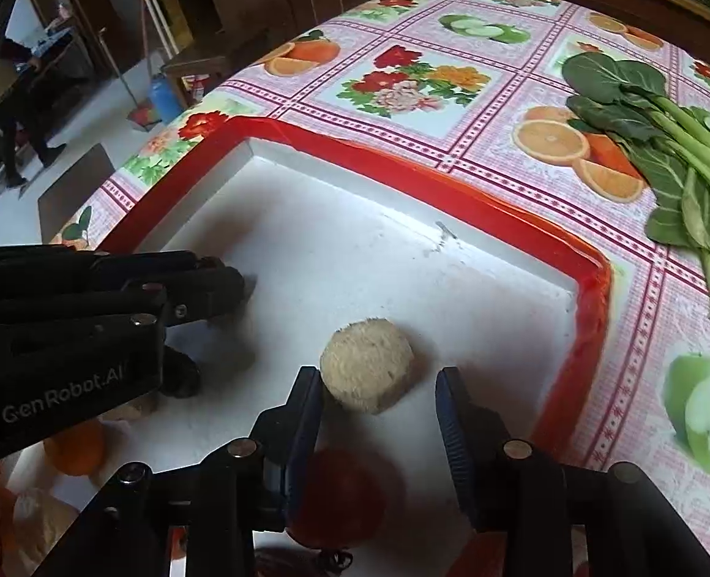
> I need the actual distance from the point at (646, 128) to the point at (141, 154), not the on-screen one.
It comes to 33.6 centimetres.
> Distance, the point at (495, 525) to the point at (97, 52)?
Approximately 390.1 centimetres.
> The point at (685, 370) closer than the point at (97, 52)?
Yep.
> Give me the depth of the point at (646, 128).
Approximately 16.1 centimetres.
